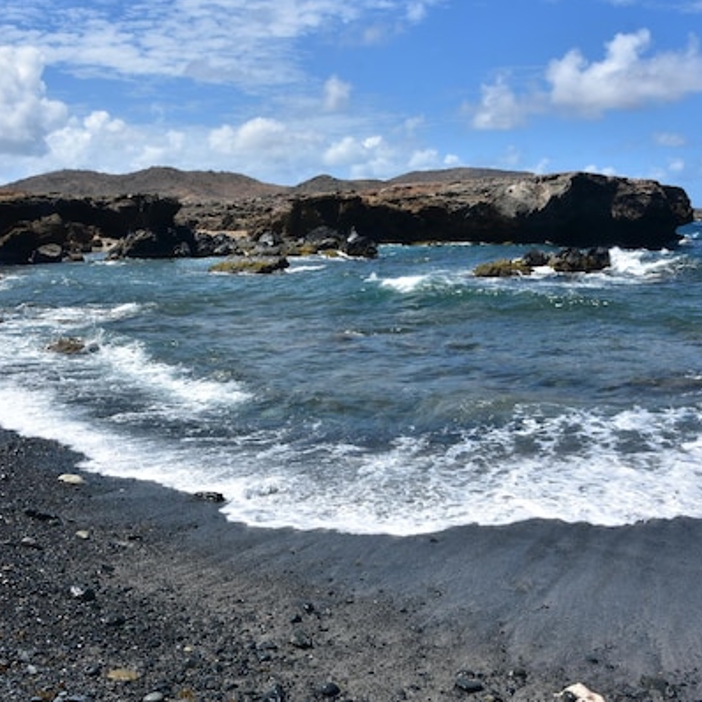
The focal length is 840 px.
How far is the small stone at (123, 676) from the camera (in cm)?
585.5
